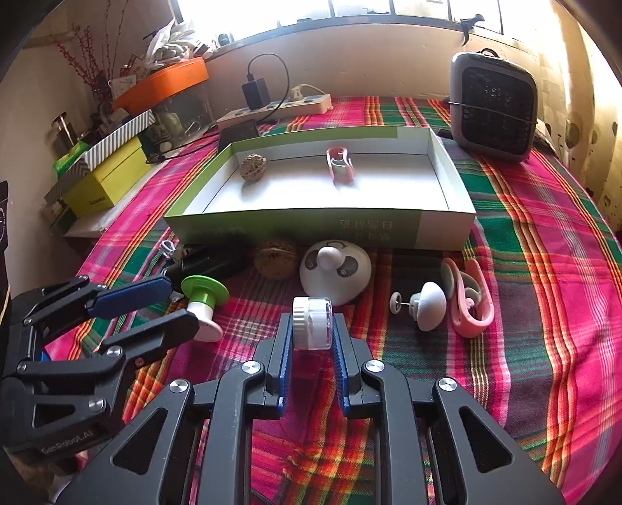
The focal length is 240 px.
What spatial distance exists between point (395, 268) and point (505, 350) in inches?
3.56

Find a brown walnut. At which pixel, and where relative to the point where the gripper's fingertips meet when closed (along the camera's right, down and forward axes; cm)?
(253, 167), offset (-6.1, -13.6, 10.7)

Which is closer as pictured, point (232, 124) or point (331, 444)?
point (331, 444)

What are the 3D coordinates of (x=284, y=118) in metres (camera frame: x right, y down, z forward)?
(-0.048, -0.279, 0.408)

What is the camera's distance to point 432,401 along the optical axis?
0.203ft

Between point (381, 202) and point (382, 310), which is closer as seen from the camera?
point (382, 310)

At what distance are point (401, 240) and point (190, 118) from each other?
63.1 centimetres

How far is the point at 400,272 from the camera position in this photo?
145 mm

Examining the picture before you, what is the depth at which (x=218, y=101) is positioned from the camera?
0.54 m

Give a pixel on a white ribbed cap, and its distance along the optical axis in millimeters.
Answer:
(312, 323), 106 millimeters

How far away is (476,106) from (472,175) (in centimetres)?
9.0

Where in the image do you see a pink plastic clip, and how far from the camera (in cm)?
(339, 164), 21.9 cm

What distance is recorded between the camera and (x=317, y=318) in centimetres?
10.6

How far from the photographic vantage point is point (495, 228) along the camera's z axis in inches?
5.83

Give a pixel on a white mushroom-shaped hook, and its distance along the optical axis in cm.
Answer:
[426, 305], 10.7 cm

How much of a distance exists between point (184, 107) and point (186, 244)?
0.51 metres

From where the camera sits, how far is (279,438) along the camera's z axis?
96 mm

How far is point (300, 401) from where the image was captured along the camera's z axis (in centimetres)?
10.8

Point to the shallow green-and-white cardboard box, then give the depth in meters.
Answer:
(319,229), 0.156 meters

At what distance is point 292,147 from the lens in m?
0.26

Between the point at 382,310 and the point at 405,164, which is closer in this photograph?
the point at 382,310

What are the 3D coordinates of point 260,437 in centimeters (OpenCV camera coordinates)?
(-2.5, 9.1, 9.7)

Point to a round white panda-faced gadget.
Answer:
(335,270)
